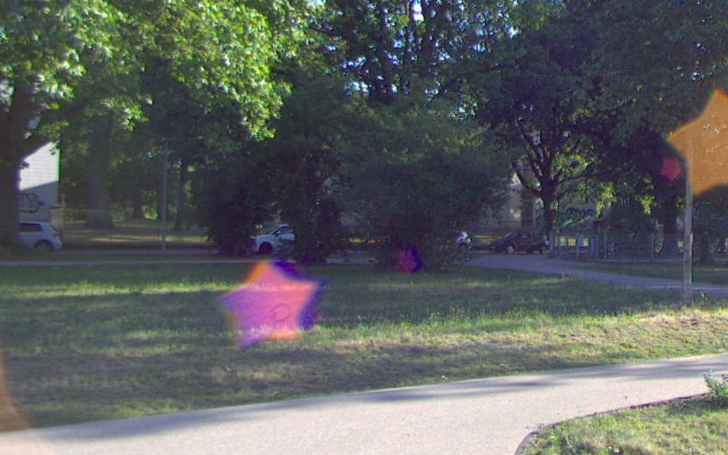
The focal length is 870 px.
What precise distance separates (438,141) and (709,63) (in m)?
10.9

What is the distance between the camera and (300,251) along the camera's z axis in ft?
84.8

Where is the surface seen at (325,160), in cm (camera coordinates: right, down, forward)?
(-98, -182, 2503)

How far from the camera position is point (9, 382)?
25.2 feet

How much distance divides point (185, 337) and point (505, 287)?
854cm

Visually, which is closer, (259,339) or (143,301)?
(259,339)

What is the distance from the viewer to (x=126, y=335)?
10482mm

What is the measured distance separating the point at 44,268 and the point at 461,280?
10928 millimetres

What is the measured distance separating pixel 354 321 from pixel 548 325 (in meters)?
2.76

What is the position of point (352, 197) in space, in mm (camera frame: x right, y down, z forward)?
(-223, -713, 21680)

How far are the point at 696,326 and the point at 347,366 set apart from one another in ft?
16.7

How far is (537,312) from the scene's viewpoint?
40.8ft

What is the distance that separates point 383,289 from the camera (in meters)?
16.8

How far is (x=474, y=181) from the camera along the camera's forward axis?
20.9 meters

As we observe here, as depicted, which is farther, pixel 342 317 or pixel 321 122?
pixel 321 122

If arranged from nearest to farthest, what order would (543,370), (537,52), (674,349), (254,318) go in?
(543,370) → (674,349) → (254,318) → (537,52)

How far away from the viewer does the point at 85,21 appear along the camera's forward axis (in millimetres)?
18674

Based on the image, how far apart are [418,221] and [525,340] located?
12608 millimetres

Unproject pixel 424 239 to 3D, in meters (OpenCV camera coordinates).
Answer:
(1.61, 0.29, 22.85)

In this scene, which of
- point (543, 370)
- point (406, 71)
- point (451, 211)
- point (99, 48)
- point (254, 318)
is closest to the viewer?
point (543, 370)

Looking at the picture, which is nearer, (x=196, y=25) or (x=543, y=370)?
(x=543, y=370)

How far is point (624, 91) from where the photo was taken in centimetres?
1241

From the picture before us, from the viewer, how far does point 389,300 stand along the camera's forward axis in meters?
15.1
